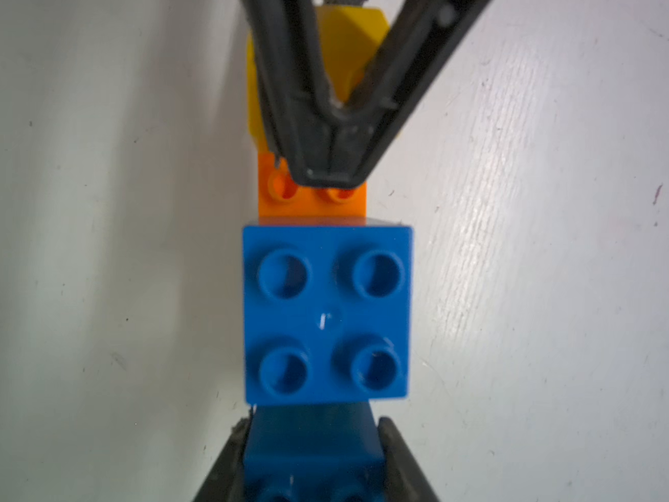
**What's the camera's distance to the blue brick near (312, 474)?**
Maybe 2.9 inches.

